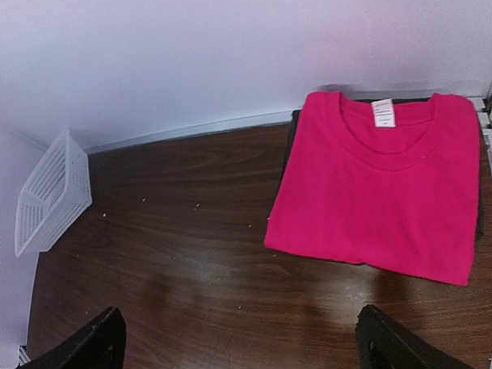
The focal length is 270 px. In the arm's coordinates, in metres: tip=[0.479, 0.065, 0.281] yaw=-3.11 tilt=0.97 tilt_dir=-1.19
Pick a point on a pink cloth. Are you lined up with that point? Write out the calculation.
Pink cloth: pixel (383, 199)
Where the gripper would land, going straight down: (339, 309)
Offset right in the image ≈ 0.074 m
Offset up in the image ≈ 0.112 m
Image right, in the arm's axes = (cos(yaw), sin(yaw)) = (cos(-3.11), sin(-3.11)) = (-1.000, -0.032)
Image up, in the arm's axes = (-sin(yaw), cos(yaw)) = (0.032, -1.000)
Move = offset right × image right + offset up × image up = 0.074 × (-1.000, -0.032) + 0.112 × (0.032, -1.000) = (-0.070, -0.114) m
Goal = tip + move = (0.479, 0.065) + (-0.070, -0.114) = (0.409, -0.049) m
Length of the move = √((-0.070)² + (-0.114)²) = 0.134 m
Lined up (within 0.02 m)? 0.134 ≥ 0.02, so no
